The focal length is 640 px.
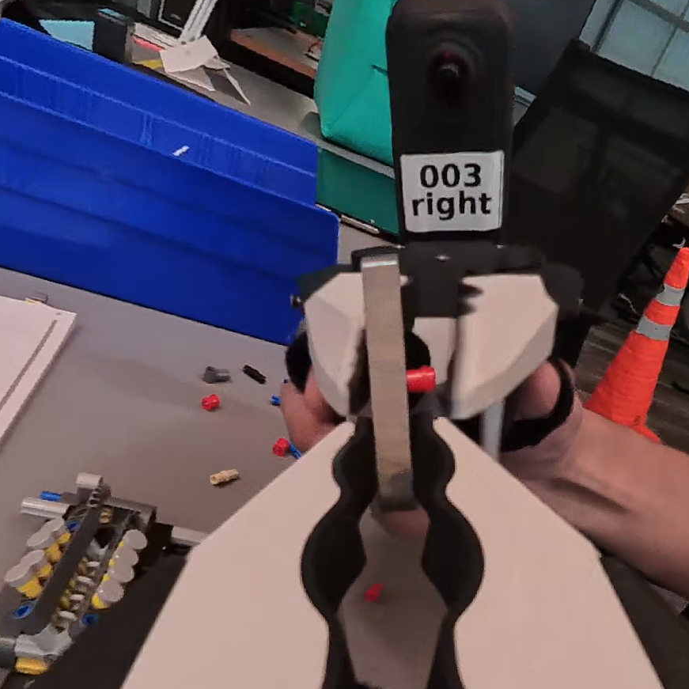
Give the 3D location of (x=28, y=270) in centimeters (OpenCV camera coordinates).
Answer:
(-19.6, -4.0, 44.8)

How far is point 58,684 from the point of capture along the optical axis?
72 millimetres

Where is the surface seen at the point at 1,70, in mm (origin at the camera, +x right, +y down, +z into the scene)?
(-255, -196, 578)

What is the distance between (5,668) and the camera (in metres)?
0.194

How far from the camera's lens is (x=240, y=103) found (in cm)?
131.2

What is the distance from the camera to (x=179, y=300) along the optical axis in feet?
1.516

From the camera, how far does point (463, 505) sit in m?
0.103

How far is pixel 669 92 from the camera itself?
4.048ft

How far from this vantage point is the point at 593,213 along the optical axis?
125.4cm

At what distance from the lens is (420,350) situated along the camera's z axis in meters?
0.201

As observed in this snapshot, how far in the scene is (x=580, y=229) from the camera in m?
1.261
